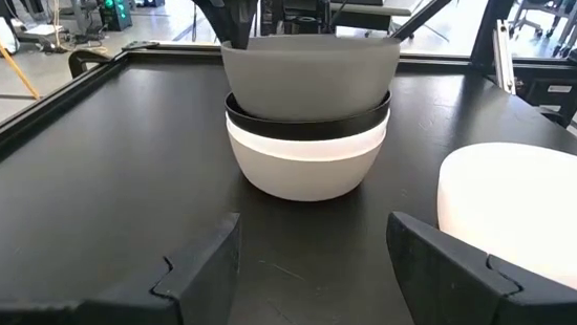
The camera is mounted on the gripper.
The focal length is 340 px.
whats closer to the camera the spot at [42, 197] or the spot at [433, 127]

the spot at [42, 197]

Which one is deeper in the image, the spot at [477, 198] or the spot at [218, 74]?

the spot at [218, 74]

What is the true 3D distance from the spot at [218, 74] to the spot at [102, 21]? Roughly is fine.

481 cm

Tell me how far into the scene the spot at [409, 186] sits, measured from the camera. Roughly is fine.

37 cm

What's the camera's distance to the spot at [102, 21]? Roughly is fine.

449 cm

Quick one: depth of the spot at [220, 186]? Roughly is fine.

36 cm

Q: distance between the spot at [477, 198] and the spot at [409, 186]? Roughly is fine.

7 cm

